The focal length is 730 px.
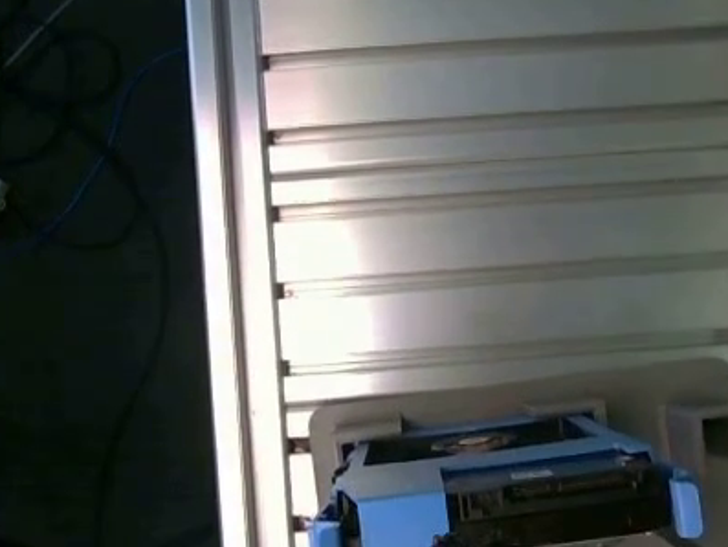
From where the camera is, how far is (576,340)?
0.365 m

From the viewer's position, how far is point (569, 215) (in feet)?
1.212

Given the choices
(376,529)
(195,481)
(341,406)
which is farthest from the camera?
(195,481)

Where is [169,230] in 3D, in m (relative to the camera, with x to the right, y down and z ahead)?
(-0.313, -0.069, 1.204)

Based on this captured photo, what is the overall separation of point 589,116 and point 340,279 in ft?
0.506

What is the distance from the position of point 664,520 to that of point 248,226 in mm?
247

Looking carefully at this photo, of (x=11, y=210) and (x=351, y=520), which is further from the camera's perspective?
(x=11, y=210)

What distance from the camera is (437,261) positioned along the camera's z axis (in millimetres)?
372

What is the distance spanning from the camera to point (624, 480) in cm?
21.0

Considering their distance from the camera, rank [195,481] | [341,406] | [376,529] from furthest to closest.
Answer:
[195,481] > [341,406] > [376,529]

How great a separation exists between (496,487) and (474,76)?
0.769 feet

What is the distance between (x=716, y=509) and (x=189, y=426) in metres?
0.954

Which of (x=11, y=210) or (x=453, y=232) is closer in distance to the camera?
(x=453, y=232)

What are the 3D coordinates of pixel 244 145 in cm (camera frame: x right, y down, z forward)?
(-6.1, -6.5, 38.1)

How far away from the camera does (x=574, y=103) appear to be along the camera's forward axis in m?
0.373

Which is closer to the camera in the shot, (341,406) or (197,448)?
(341,406)

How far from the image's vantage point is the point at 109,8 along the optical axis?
123.8 centimetres

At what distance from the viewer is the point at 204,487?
116.9 centimetres

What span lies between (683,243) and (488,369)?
4.74 inches

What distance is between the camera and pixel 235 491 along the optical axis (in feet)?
1.209

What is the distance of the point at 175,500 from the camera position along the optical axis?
1.171 m

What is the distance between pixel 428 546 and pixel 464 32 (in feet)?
0.884

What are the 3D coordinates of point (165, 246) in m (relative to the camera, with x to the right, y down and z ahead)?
(-0.319, -0.042, 1.202)
